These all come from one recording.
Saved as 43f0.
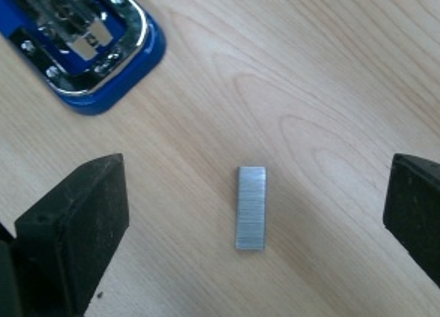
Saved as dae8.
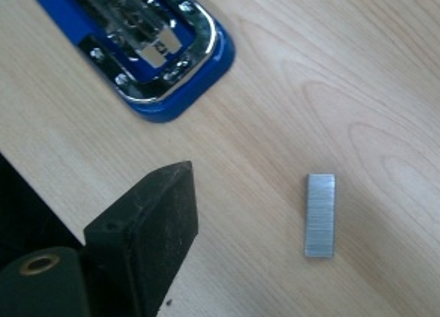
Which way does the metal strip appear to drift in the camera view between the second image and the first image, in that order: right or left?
left
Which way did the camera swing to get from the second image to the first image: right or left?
right
